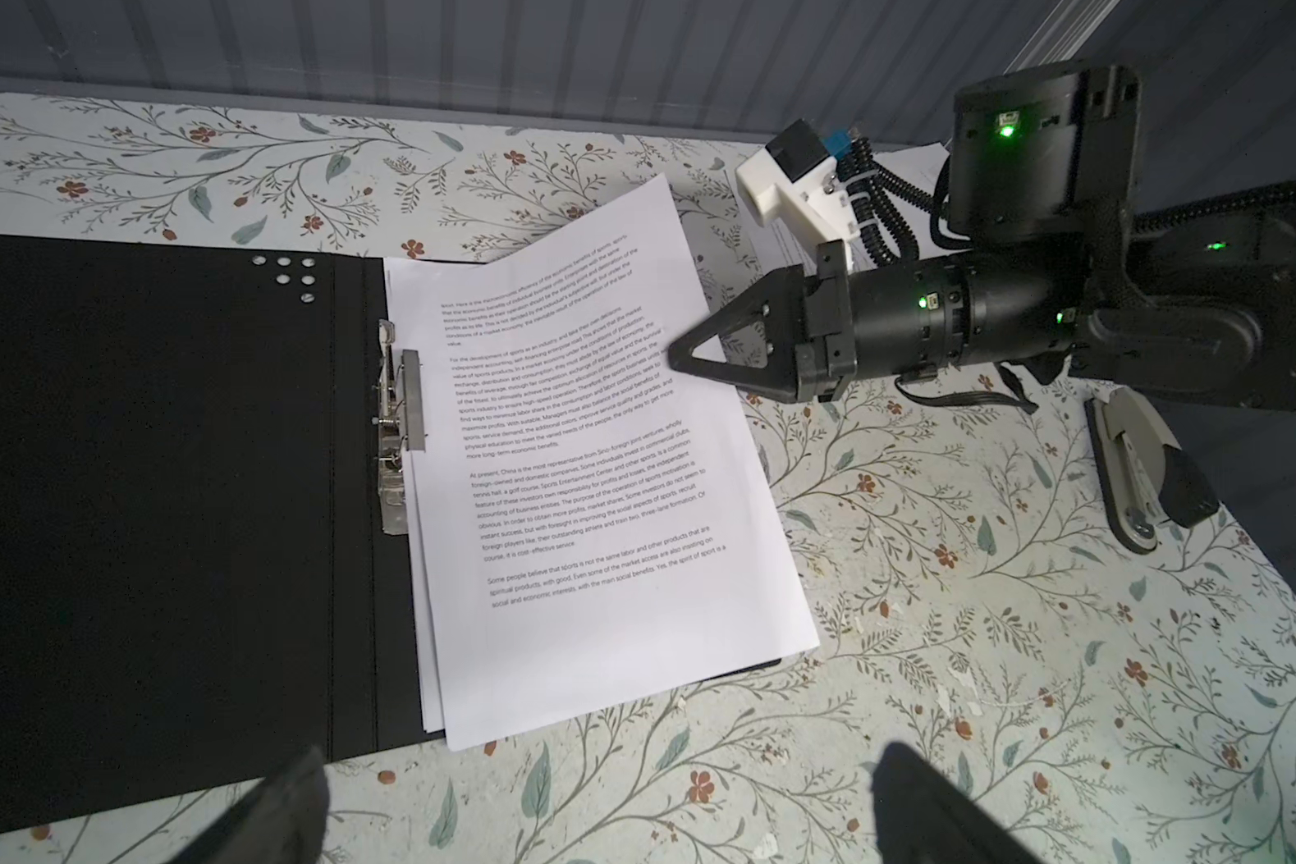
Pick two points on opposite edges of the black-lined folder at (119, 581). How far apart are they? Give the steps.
Physical span ≈ 30.4 cm
Edge pixels: (119, 243), (119, 805)
Span in pixels = 805 − 243 = 562 px
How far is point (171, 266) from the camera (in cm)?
35.3
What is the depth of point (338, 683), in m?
0.273
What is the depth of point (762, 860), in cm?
29.0
